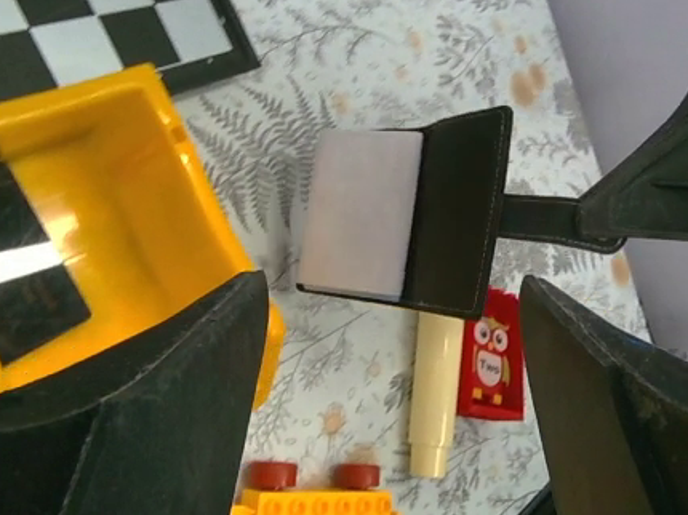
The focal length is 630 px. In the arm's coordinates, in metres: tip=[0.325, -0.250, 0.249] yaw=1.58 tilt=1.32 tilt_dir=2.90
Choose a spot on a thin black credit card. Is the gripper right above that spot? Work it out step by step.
Thin black credit card: pixel (4, 264)
Where the gripper would land: (65, 361)
Error right in the picture: about -0.038 m
Error up in the picture: about 0.040 m
Picture right, in the arm's axes = (cos(yaw), sin(yaw)) = (cos(1.58), sin(1.58)) = (-0.009, 1.000)
Picture up, in the arm's axes = (-sin(yaw), cos(yaw)) = (-1.000, -0.009)
Move = error right * picture right + error up * picture up = -0.038 * (-0.009, 1.000) + 0.040 * (-1.000, -0.009) = (-0.040, -0.038) m
Target = tip + move = (0.325, -0.250) + (-0.040, -0.038) = (0.285, -0.288) m
Length of the move = sqrt((-0.040)^2 + (-0.038)^2) = 0.055 m
Lined up (within 0.02 m)? 0.055 >= 0.02, so no
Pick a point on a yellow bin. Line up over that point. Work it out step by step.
Yellow bin: pixel (100, 155)
Where the gripper would land: (65, 361)
Error right in the picture: about -0.006 m (measured in the arm's xy plane; from this camera angle, the point appears right of the landing spot)
Error up in the picture: about 0.104 m
Picture right, in the arm's axes = (cos(yaw), sin(yaw)) = (cos(1.58), sin(1.58)) = (-0.009, 1.000)
Picture up, in the arm's axes = (-sin(yaw), cos(yaw)) = (-1.000, -0.009)
Move = error right * picture right + error up * picture up = -0.006 * (-0.009, 1.000) + 0.104 * (-1.000, -0.009) = (-0.104, -0.007) m
Target = tip + move = (0.325, -0.250) + (-0.104, -0.007) = (0.221, -0.257) m
Length of the move = sqrt((-0.104)^2 + (-0.007)^2) = 0.104 m
Lined up to begin with (within 0.02 m)? 0.104 >= 0.02, so no
